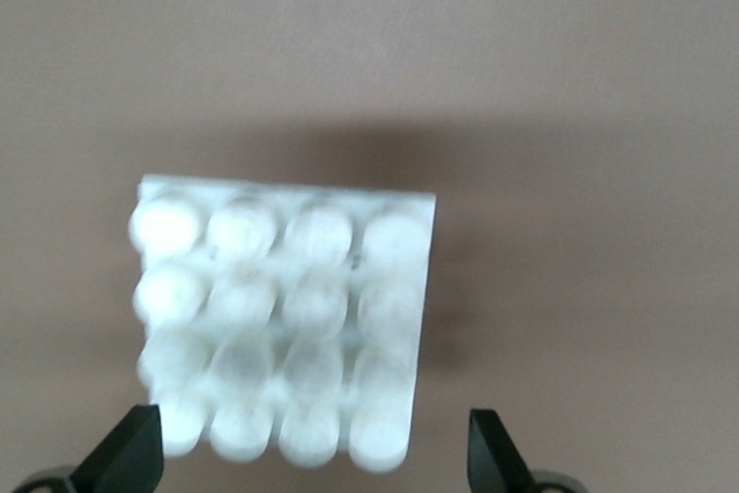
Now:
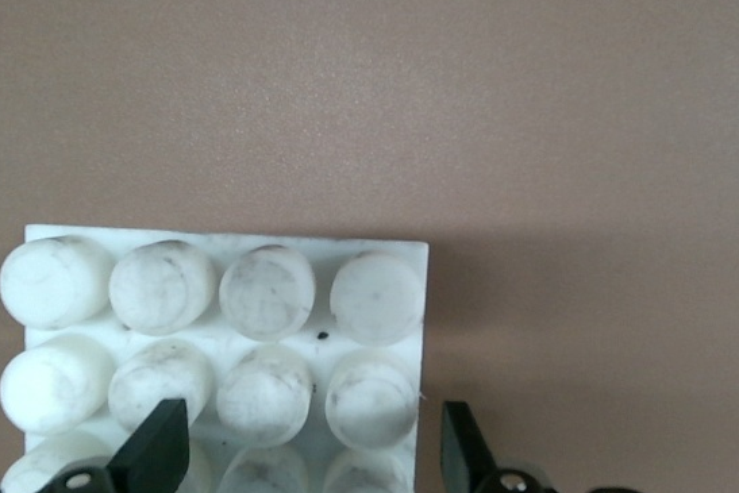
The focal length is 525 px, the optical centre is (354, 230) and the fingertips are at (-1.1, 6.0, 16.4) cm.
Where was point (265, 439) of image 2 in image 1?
[315, 337]
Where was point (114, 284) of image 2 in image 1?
[211, 231]
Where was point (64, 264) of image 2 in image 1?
[176, 215]
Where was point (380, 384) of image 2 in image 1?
[396, 304]
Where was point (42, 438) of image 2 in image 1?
[165, 333]
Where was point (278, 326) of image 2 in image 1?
[326, 263]
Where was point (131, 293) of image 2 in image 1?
[224, 239]
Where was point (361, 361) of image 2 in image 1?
[383, 287]
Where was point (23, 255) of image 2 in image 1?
[147, 207]
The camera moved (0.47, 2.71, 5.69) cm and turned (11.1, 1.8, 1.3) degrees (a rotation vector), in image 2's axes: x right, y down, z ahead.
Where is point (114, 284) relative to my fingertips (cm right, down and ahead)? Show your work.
Match in image 1: (211, 231)
Lens distortion: small
With the camera's turn undone = (211, 231) rotated by (-11.1, -1.8, -1.3) degrees = (191, 338)
Disparity in x = 191 - 114 = 77 px
Pixels from centre = 191 - 354 = -163 px
Depth = (focal length × move right - pixels from centre × move ahead) / disparity = (525 × 0.47 - (-163) × 5.69) / 77 = (246.75 - (-927.47)) / 77 = 1174.22 / 77 = 15.2 cm
Right of the camera = (x - centre x) × depth / focal length = (114 - 354) × 15.2 / 525 = -6.9 cm
Down from the camera = (y - centre y) × depth / focal length = (284 - 230) × 15.2 / 525 = 1.6 cm
From the fingertips = (right, down, depth) - fingertips = (-6.9, 1.6, 15.2) - (-1.1, 6.0, 16.4) = (-5.8, -4.4, -1.2) cm
Between the fingers? no
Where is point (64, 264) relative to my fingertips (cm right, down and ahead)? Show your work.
Match in image 1: (176, 215)
Lens distortion: small
With the camera's turn undone = (176, 215) rotated by (-11.1, -1.8, -1.3) degrees = (156, 322)
Disparity in x = 156 - 64 = 92 px
Pixels from centre = 156 - 354 = -198 px
Depth = (focal length × move right - pixels from centre × move ahead) / disparity = (525 × 0.47 - (-198) × 5.69) / 92 = (246.75 - (-1126.62)) / 92 = 1373.37 / 92 = 14.9 cm
Right of the camera = (x - centre x) × depth / focal length = (64 - 354) × 14.9 / 525 = -8.2 cm
Down from the camera = (y - centre y) × depth / focal length = (264 - 230) × 14.9 / 525 = 1.0 cm
From the fingertips = (right, down, depth) - fingertips = (-8.2, 1.0, 14.9) - (-1.1, 6.0, 16.4) = (-7.1, -5.0, -1.5) cm
Between the fingers? no
